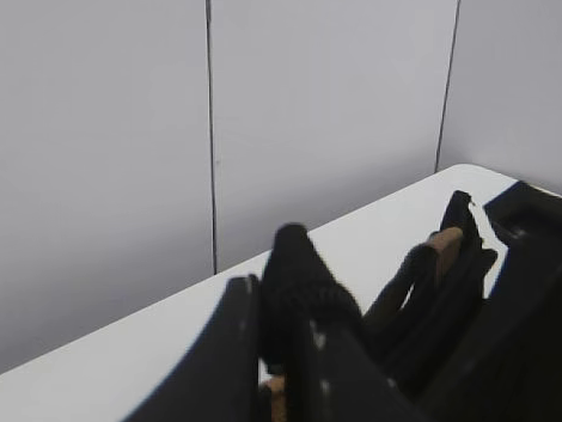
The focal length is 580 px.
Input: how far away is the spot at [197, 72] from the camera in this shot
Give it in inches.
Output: About 24 inches from the camera.
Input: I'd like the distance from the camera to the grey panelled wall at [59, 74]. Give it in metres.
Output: About 0.51 metres from the camera.
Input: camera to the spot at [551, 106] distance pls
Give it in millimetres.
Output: 835 millimetres from the camera.
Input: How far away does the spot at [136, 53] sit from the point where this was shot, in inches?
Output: The depth is 22 inches.
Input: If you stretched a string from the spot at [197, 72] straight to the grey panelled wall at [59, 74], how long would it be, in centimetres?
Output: Around 15 centimetres.
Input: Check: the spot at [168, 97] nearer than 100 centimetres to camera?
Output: yes
